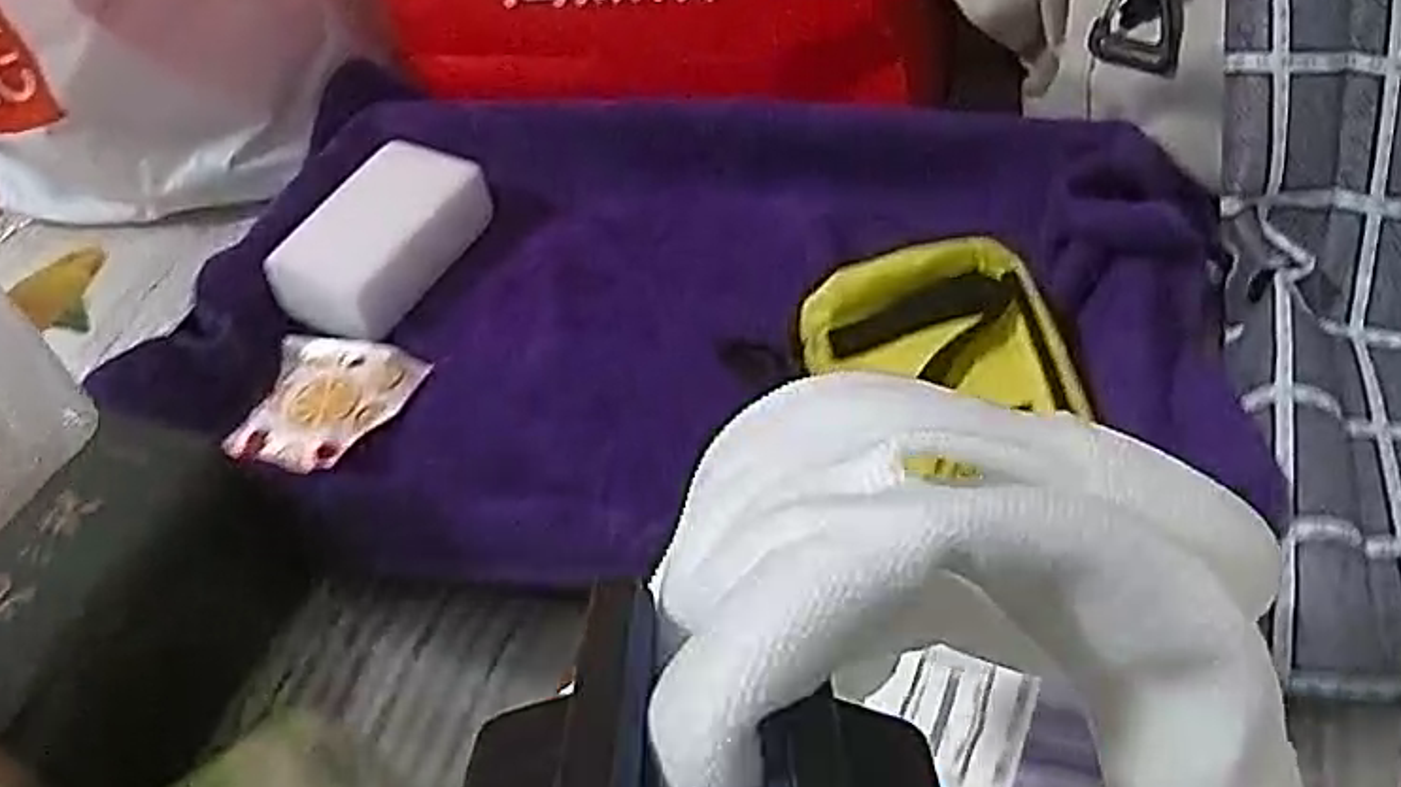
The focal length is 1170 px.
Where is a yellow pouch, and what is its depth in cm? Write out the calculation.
Position in the image: (945, 331)
Edges: (813, 292), (1066, 335)
Size in the image = √((1066 - 813)² + (335 - 292)²) = 257 px
Actual size ≈ 7.8 cm
Distance from the camera = focal length · actual size / size in the image = 1170 · 7.8 / 257 = 35.5 cm
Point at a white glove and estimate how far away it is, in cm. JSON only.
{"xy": [982, 548], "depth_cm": 9.6}
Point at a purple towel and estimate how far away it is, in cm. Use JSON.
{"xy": [680, 265], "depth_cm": 42.8}
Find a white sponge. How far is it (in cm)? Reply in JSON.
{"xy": [378, 236], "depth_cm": 42.3}
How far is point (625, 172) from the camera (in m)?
0.47
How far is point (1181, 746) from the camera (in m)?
0.10
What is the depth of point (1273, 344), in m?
0.30
